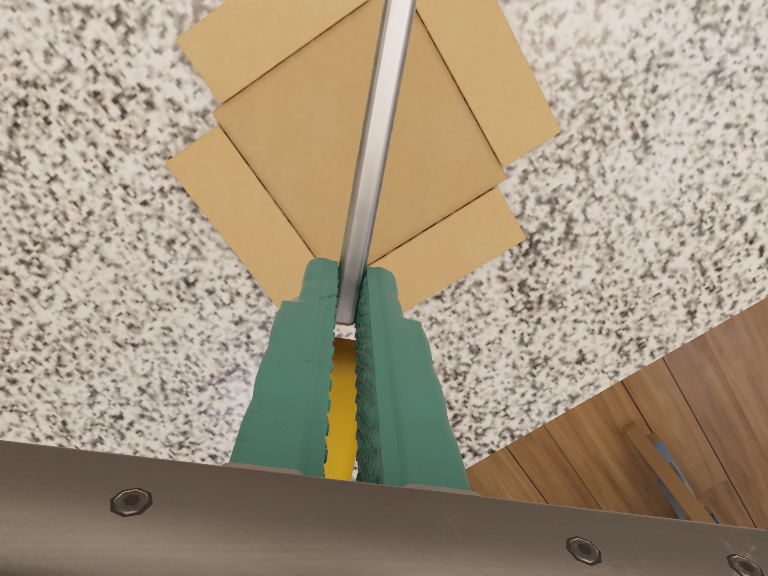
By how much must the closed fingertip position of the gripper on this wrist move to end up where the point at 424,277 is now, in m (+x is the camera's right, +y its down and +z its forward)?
(0.047, -0.010, 0.237)

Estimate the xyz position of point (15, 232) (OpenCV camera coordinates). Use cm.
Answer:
(-28.3, -4.3, 42.1)

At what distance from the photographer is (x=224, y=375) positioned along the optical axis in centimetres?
47.5

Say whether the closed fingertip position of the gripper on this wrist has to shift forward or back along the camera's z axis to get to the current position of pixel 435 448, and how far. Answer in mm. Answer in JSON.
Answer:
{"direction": "back", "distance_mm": 102}

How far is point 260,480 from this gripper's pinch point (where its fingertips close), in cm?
13.6

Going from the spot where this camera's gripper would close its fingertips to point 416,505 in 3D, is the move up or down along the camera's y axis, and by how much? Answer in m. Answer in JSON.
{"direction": "down", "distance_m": 0.028}

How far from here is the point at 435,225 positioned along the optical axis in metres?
0.430

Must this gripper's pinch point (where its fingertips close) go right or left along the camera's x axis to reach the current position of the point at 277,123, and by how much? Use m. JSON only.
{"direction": "left", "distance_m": 0.063}

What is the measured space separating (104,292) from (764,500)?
2.107 m

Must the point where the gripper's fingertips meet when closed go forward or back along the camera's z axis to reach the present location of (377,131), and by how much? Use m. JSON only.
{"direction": "back", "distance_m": 0.029}

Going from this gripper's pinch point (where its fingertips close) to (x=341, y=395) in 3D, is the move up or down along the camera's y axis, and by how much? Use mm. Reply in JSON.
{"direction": "down", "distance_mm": 37}

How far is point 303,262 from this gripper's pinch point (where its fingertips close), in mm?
233

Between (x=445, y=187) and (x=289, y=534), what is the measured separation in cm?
37.6

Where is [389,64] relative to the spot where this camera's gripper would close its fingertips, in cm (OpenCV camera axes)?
(1.6, -7.2, -3.6)

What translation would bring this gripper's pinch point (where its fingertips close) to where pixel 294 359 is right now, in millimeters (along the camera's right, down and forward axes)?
(-7, 15, -81)

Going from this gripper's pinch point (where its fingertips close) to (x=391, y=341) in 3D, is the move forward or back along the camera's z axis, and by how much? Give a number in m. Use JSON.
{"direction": "back", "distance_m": 0.062}

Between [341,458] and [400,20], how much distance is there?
153 millimetres

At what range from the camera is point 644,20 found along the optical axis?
39.0 centimetres

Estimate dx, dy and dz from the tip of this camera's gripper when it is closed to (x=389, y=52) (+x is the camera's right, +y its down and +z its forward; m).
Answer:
(0.016, -0.075, -0.037)

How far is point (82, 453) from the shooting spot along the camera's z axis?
0.072 meters
